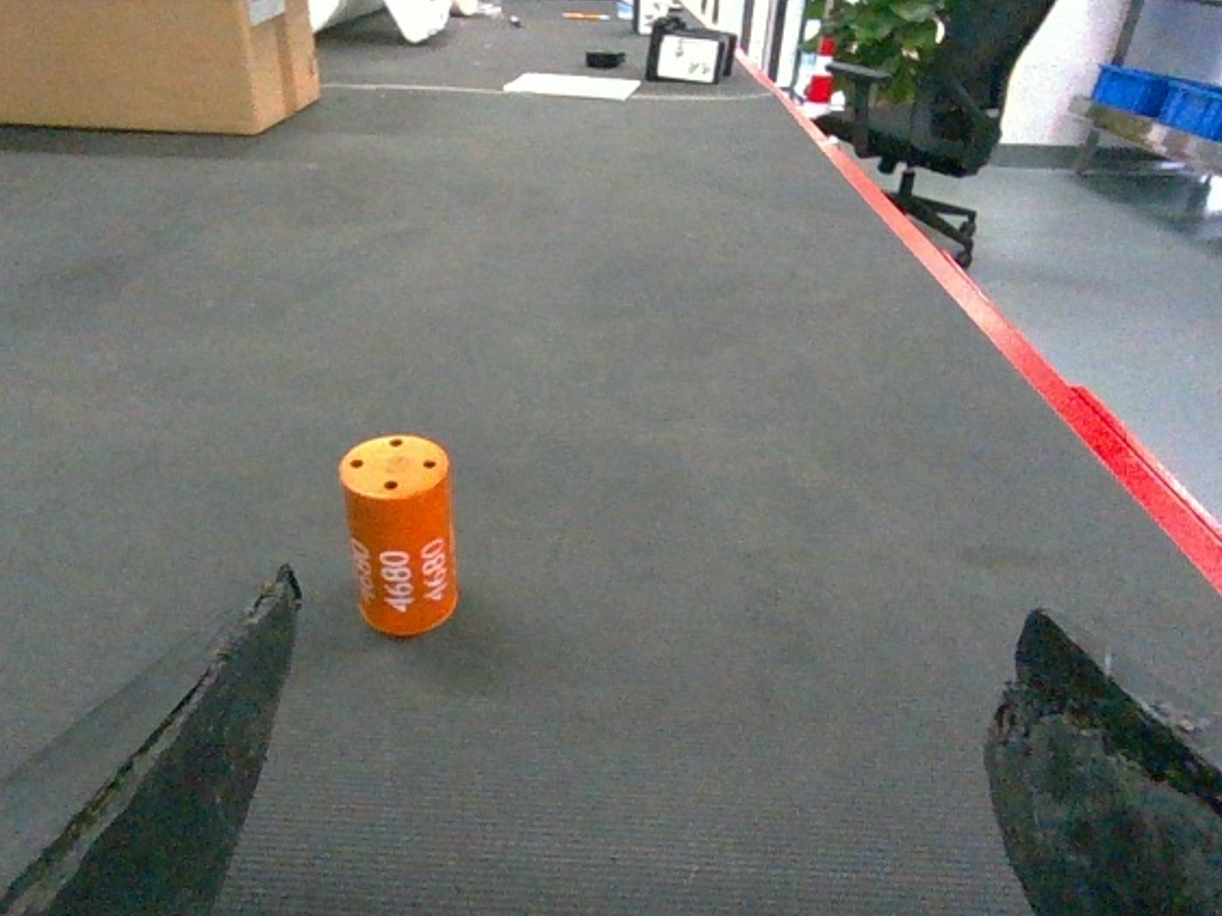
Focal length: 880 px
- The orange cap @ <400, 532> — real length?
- Along its longest axis, the orange cap @ <400, 532> measures 0.091m.
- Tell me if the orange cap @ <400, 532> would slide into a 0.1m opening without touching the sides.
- yes
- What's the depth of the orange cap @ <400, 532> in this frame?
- The orange cap @ <400, 532> lies at roughly 0.363m from the camera.
